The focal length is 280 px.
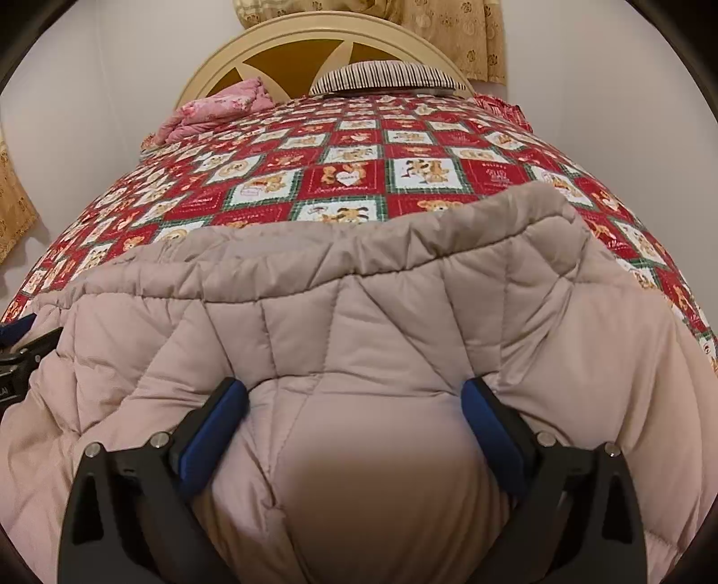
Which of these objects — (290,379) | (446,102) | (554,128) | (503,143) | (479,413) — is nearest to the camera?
(479,413)

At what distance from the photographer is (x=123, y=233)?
0.952 ft

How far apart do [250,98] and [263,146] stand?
83.2 centimetres

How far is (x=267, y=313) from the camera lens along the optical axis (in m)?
0.111

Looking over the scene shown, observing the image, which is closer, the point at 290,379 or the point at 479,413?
the point at 479,413

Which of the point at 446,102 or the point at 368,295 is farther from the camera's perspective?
the point at 446,102

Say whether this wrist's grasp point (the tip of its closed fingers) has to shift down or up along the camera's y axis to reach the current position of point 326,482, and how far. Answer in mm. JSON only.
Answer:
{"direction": "down", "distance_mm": 20}

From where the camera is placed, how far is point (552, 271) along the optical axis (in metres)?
0.104

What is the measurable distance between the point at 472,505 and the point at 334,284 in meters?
0.099

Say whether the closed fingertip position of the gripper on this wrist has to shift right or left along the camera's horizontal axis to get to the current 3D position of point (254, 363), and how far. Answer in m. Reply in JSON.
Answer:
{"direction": "left", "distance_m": 0.042}

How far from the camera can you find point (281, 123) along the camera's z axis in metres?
0.582

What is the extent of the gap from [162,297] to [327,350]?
0.090 metres

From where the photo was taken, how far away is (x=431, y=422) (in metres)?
0.091

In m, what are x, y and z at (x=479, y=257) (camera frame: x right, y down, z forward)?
(0.054, -0.021, 0.106)

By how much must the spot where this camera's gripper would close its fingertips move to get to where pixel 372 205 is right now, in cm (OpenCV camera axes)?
(1.8, -12.8, 11.0)

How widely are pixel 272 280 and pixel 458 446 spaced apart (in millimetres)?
97

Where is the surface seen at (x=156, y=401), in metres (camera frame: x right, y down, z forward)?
(-0.082, 0.040, 0.089)

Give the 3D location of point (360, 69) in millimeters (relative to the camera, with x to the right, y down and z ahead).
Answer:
(34, -974, 822)

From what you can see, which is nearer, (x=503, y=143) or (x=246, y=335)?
(x=246, y=335)

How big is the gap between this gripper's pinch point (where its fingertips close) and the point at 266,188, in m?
0.249

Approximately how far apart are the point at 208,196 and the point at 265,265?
0.259m

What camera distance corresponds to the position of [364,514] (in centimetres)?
6.8

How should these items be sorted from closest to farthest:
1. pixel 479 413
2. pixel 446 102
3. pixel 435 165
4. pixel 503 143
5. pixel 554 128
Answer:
pixel 479 413
pixel 435 165
pixel 503 143
pixel 446 102
pixel 554 128

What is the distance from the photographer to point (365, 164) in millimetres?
291

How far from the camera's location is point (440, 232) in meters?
0.108

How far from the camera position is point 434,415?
93 mm

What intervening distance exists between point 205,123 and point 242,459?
132.2 centimetres
